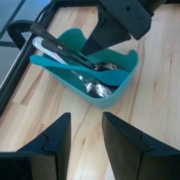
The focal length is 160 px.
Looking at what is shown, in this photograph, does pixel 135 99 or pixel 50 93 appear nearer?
pixel 135 99

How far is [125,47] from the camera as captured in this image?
0.335 metres

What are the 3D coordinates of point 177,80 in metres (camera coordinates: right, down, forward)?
(0.144, -0.016, 0.282)

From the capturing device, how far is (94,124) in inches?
10.72

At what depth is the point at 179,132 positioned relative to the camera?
244mm

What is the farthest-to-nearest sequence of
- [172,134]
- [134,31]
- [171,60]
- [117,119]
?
1. [171,60]
2. [172,134]
3. [134,31]
4. [117,119]

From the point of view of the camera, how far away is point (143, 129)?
0.255 m

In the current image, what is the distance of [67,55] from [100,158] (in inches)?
7.17

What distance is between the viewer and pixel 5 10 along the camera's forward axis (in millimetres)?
2135

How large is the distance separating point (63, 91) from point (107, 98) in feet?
0.386

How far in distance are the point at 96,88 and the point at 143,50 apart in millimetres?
128

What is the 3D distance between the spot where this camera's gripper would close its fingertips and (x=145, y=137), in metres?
0.045

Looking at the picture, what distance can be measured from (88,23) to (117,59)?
0.156m

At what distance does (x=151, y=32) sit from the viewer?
341mm

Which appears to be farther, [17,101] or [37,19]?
[37,19]

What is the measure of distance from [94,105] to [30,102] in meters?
0.134

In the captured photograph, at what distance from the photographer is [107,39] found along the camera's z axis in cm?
22.9

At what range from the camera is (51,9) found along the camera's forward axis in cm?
42.1

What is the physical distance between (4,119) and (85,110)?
166mm

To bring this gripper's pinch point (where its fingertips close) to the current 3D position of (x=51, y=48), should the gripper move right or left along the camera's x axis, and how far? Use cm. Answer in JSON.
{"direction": "left", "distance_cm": 6.9}

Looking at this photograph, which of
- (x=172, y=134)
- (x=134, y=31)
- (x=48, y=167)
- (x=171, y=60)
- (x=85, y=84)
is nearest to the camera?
(x=48, y=167)

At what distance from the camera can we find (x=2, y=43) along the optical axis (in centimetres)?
178.7

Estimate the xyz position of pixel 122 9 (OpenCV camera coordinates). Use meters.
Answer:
(0.029, -0.071, 0.147)

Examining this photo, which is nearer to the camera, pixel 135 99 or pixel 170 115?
pixel 170 115

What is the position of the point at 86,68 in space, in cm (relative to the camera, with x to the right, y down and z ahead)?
(-0.7, -3.7, 28.0)

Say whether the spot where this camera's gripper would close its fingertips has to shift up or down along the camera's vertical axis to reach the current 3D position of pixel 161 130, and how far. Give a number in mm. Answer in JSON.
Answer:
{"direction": "down", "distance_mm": 40}

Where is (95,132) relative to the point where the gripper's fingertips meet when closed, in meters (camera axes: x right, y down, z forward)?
(0.010, 0.049, 0.155)
